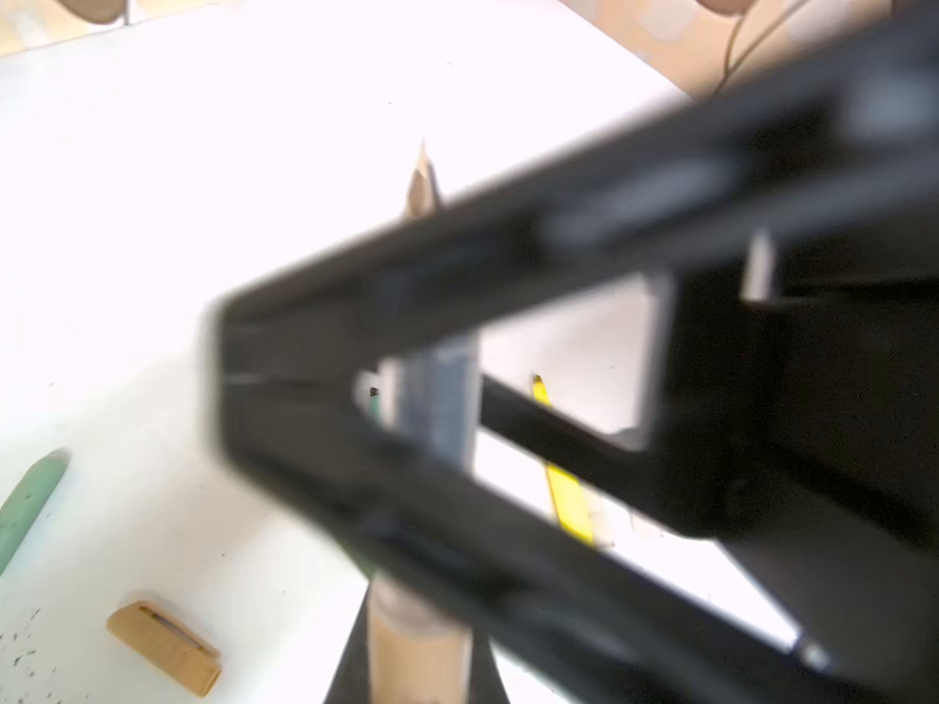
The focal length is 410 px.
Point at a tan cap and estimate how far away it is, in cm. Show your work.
Location: (164, 650)
Edge pixels: (120, 608), (217, 681)
Size in the image = sqrt((217 - 120)^2 + (681 - 608)^2) = 121 px
Physical size ≈ 5.8 cm
Depth = focal length * physical size / size in the image = 410 * 5.8 / 121 = 19.7 cm
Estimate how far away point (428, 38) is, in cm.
45.5
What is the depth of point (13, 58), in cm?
36.4
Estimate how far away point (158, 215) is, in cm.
30.8
